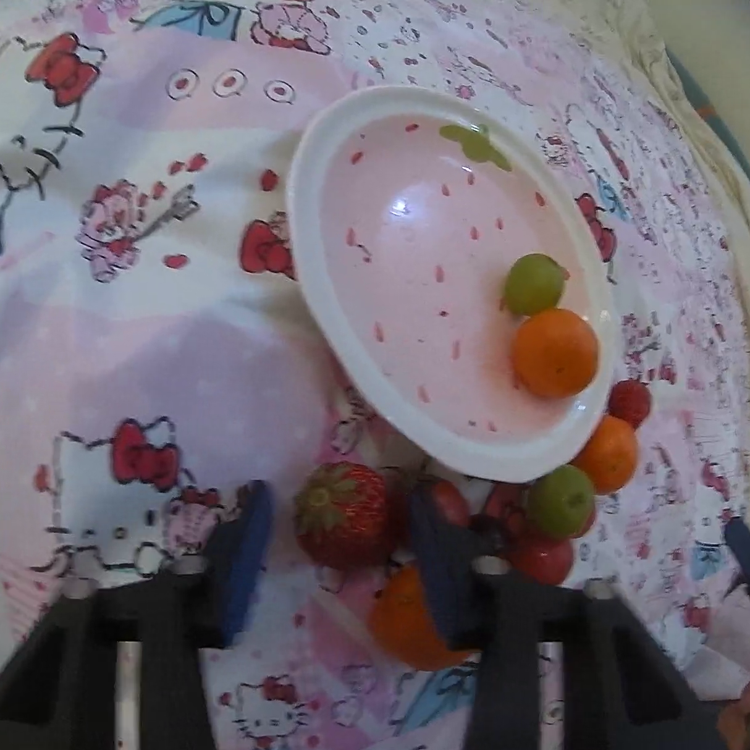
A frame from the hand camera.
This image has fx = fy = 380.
In this image, the depth of the strawberry seen at 340,508 is roughly 113 mm.
The bed cover lies at roughly 93 mm from the camera.
Width-wise, the strawberry seen at 340,508 comes in at 29 mm.
The plate lies at roughly 166 mm from the camera.
